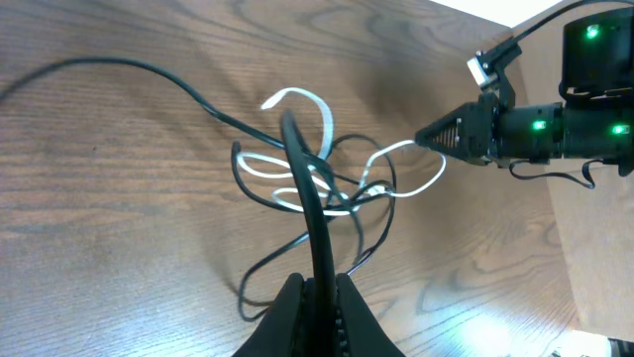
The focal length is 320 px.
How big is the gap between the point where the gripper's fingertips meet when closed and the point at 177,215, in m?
0.28

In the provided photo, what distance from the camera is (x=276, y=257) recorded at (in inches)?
15.20

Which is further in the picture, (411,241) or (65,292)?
(411,241)

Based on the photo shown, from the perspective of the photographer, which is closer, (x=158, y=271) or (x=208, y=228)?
(x=158, y=271)

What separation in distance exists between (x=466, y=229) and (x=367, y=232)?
251 millimetres

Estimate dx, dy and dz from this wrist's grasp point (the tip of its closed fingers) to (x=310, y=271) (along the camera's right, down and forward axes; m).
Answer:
(-0.010, 0.084, 0.314)

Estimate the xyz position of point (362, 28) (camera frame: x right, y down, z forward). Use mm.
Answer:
(71, -252, 536)

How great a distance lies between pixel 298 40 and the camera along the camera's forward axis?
1.498ft

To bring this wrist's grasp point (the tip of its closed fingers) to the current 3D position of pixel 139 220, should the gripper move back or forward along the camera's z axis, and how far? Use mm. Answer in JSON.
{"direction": "forward", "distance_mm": 217}

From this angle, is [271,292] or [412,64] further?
[412,64]

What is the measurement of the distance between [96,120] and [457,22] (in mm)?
727

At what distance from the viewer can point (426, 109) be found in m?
0.60

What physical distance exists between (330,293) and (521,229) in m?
0.79

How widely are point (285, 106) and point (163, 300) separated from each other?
0.874 feet

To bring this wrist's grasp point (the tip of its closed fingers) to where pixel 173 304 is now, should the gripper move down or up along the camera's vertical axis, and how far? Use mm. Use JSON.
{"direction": "down", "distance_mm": 92}

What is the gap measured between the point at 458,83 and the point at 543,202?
15.93 inches

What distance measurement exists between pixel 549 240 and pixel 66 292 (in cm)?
95.5

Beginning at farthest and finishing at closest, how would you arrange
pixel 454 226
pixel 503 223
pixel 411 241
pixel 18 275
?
pixel 503 223, pixel 454 226, pixel 411 241, pixel 18 275

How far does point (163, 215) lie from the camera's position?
32.5 cm

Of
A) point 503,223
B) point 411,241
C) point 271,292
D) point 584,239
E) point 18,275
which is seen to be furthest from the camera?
point 584,239

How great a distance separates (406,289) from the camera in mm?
499

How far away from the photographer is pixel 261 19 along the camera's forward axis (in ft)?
1.40

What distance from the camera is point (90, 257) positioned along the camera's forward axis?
286 mm

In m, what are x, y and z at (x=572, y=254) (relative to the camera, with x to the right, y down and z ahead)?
(0.651, 0.195, 0.820)

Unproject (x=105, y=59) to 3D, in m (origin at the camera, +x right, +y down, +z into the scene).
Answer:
(-0.213, -0.118, 0.316)

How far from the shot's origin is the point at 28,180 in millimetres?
271

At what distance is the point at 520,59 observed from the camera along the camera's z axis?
86.3 cm
